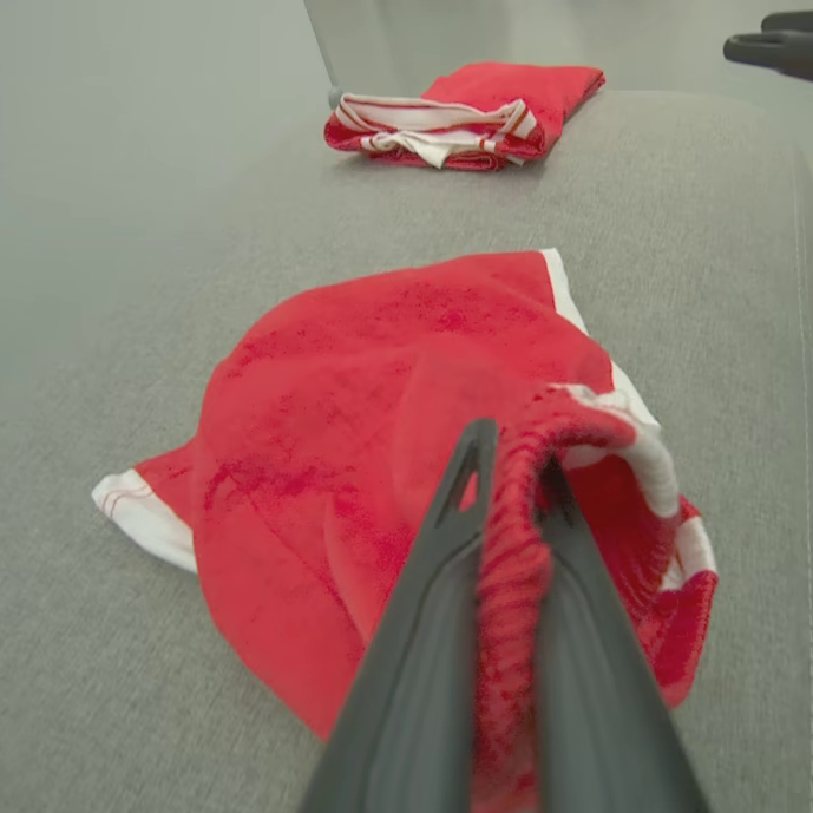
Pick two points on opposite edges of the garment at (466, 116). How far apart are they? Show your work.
Real span ≈ 19.0 cm
Edge pixels: (330, 116), (569, 116)
Span in pixels = 569 - 330 = 239 px
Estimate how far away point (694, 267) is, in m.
0.332
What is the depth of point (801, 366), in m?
0.283
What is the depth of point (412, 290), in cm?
25.0
